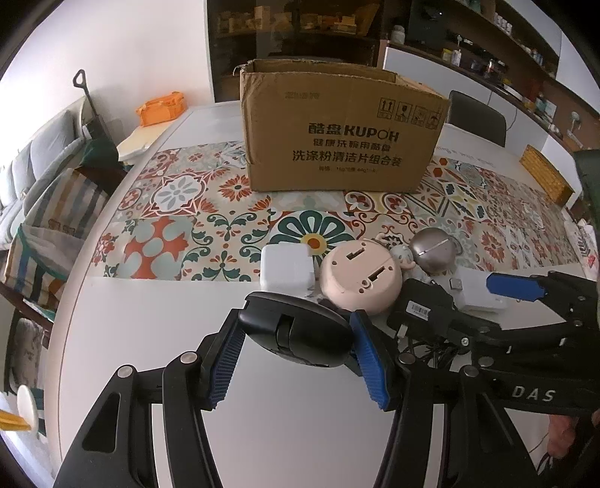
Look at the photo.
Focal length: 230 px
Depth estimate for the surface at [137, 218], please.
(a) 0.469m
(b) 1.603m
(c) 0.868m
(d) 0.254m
d
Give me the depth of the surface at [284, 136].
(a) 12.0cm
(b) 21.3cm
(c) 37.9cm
b
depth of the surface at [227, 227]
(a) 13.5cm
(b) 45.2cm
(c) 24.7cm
c
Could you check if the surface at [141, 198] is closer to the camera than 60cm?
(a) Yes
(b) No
a
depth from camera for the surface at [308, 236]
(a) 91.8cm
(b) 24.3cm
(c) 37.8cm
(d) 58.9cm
b
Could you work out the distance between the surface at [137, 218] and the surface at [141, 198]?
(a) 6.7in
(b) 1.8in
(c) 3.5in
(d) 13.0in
b
